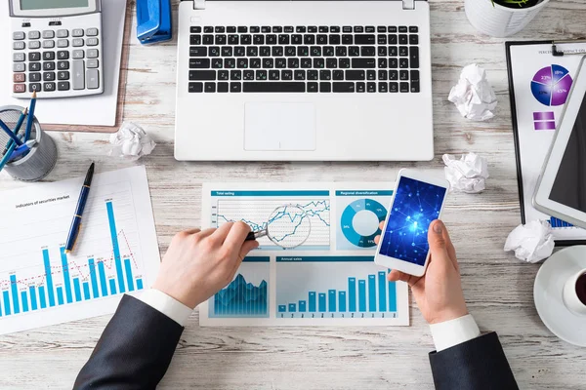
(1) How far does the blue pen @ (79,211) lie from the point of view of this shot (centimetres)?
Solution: It's 116.7 centimetres away.
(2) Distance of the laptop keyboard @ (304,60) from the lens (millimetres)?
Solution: I'd estimate 1186 millimetres.
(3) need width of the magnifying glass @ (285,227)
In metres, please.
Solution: Close to 0.063 metres.
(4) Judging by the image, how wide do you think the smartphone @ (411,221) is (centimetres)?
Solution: 6.0 centimetres
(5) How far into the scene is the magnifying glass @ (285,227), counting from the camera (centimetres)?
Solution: Looks like 117.1 centimetres.
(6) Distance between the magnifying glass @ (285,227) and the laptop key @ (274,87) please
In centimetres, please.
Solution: About 20.5 centimetres, straight-line.
